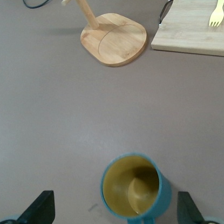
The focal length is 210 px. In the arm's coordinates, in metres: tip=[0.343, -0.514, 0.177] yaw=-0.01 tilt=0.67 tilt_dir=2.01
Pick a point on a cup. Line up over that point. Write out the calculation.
Cup: at (136, 193)
Where the gripper would land: (148, 215)
Gap right in the image ≈ -0.041 m
Gap up in the image ≈ 0.044 m
Image right, in the arm's axes = (cos(yaw), sin(yaw)) = (cos(-0.01), sin(-0.01)) = (1.000, -0.010)
Image up, in the arm's axes = (-sin(yaw), cos(yaw)) = (0.010, 1.000)
Move = gap right * image right + gap up * image up = -0.041 * (1.000, -0.010) + 0.044 * (0.010, 1.000) = (-0.041, 0.044) m
Target = tip + move = (0.343, -0.514) + (-0.041, 0.044) = (0.302, -0.470) m
Distance to move = sqrt((-0.041)^2 + 0.044^2) = 0.060 m
Lined up to begin with (within 0.02 m)? 0.060 >= 0.02, so no
